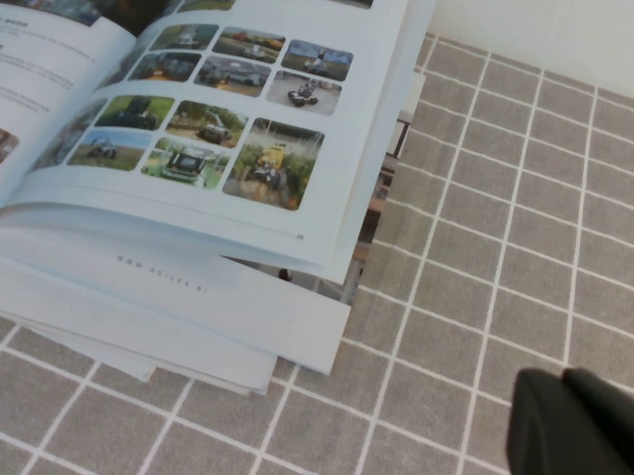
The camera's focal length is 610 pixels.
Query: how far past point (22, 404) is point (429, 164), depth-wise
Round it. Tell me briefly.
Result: That's about 15 centimeters.
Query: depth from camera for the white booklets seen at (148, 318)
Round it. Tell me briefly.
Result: Its depth is about 33 centimeters.
